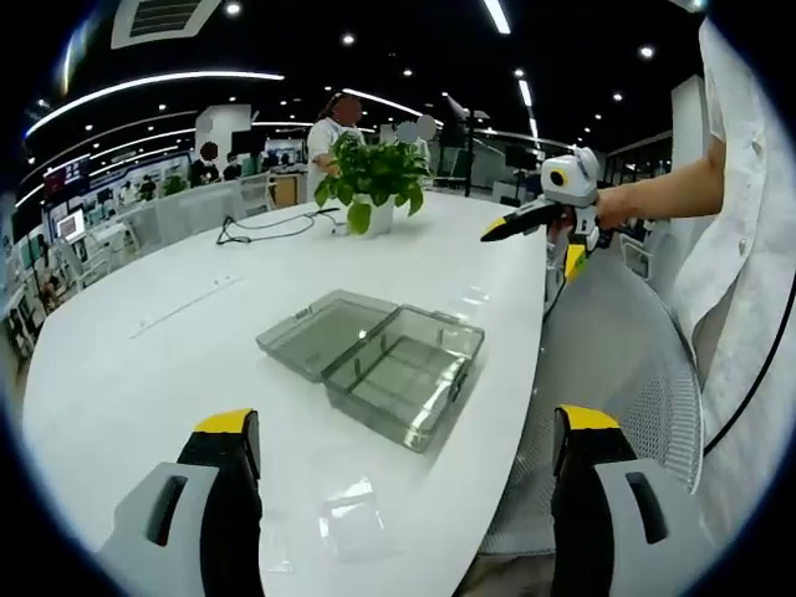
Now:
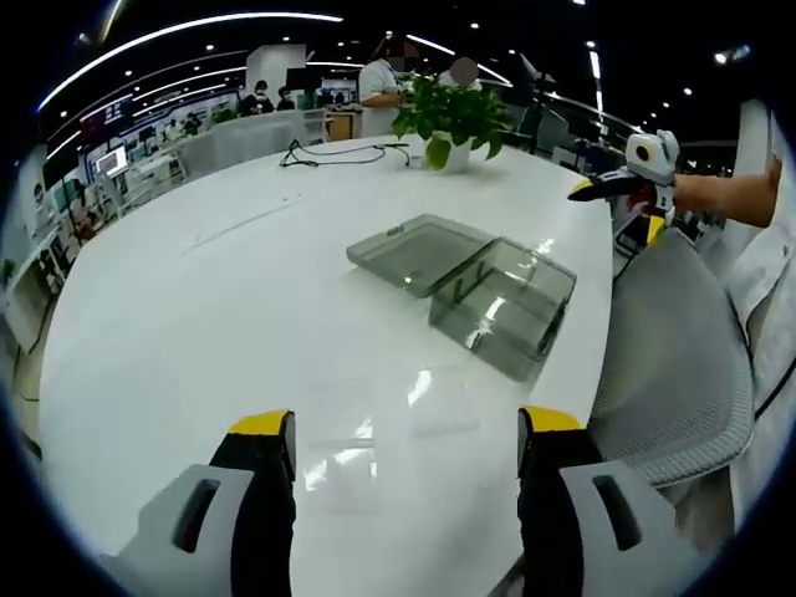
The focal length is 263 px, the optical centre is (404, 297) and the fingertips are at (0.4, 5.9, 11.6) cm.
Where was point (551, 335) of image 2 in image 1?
[452, 402]
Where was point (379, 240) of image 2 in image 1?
[288, 325]
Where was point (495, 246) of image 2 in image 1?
[399, 315]
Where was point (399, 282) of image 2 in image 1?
[299, 370]
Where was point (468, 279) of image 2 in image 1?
[367, 356]
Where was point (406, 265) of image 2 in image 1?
[306, 351]
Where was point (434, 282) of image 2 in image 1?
[326, 367]
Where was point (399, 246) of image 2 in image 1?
[309, 328]
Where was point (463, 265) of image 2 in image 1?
[356, 345]
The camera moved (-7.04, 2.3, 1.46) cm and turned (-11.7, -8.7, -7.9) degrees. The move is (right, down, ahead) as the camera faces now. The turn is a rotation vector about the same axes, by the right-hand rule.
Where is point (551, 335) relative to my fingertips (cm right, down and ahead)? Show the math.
Match in image 1: (452, 402)
Lens distortion: too large to triangulate
Depth by eye ~ 20.5 cm
Right of the camera ~ 13.1 cm
Down from the camera ~ 3.4 cm
Offset = (right, down, depth) - fingertips = (13.1, 3.4, 20.5) - (0.4, 5.9, 11.6) = (12.7, -2.5, 8.9) cm
Between the fingers? no
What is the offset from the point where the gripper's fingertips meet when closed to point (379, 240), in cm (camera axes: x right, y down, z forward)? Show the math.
Match in image 1: (288, 325)
Lens distortion: too large to triangulate
Depth by eye ~ 31.9 cm
Right of the camera = (x - centre x) * depth / focal length = (379 - 404) * 31.9 / 263 = -3.0 cm
Down from the camera = (y - centre y) * depth / focal length = (240 - 297) * 31.9 / 263 = -6.9 cm
Offset = (right, down, depth) - fingertips = (-3.0, -6.9, 31.9) - (0.4, 5.9, 11.6) = (-3.4, -12.8, 20.3) cm
Between the fingers? no
